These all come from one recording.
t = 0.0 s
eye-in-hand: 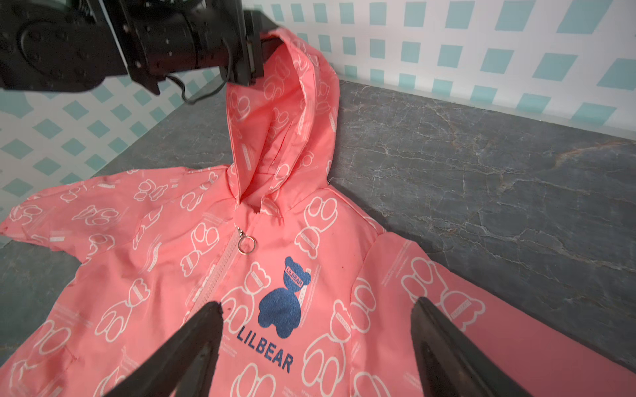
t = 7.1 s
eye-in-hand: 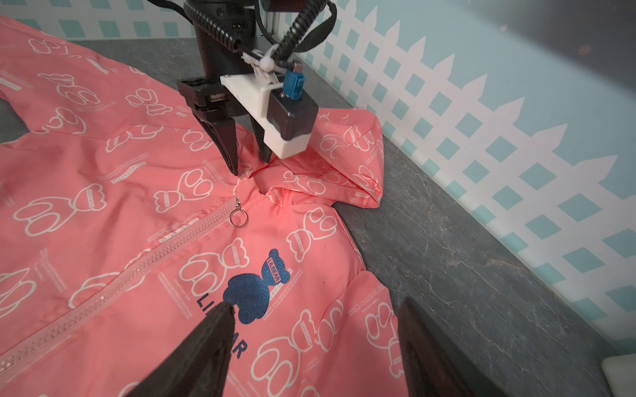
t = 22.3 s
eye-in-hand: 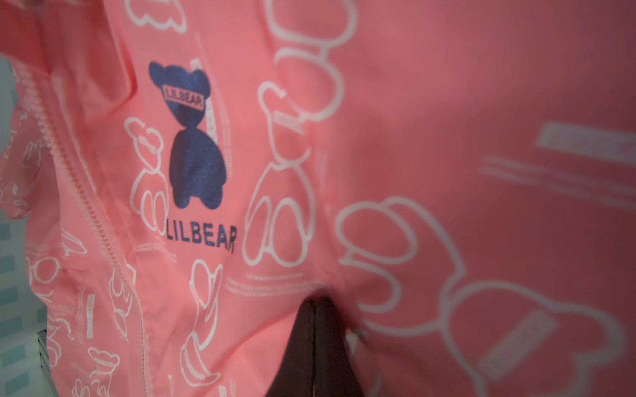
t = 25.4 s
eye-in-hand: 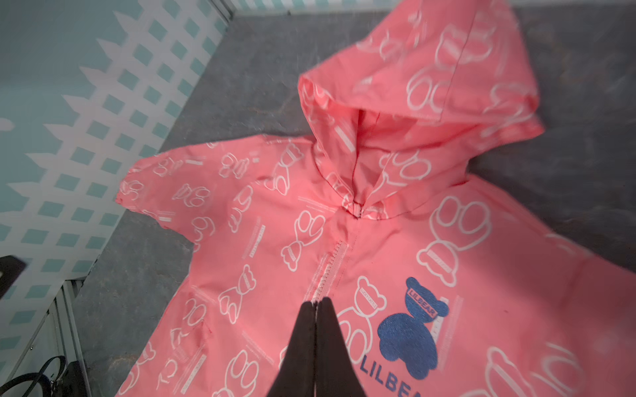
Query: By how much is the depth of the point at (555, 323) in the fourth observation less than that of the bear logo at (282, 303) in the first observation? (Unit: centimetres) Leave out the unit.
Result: 9.2
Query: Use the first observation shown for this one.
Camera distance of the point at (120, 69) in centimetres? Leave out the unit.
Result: 20.5
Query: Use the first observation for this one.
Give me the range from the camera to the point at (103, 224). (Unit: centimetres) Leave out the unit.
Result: 35.4
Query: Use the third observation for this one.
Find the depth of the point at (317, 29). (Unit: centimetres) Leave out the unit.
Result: 6.7
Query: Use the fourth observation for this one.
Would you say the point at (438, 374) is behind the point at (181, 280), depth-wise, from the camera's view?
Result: no
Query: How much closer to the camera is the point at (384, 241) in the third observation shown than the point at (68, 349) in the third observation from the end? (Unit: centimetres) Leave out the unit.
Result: 10.0
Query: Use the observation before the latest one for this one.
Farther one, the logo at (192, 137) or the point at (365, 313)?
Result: logo at (192, 137)
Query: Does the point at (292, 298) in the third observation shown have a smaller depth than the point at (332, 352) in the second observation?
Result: yes
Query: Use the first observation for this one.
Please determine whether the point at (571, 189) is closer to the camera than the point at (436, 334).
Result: no
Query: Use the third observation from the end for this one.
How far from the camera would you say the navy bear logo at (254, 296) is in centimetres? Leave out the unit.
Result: 22.8
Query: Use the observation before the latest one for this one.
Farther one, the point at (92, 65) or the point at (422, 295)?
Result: point at (92, 65)
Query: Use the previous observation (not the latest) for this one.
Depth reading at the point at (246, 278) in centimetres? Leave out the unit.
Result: 10.4
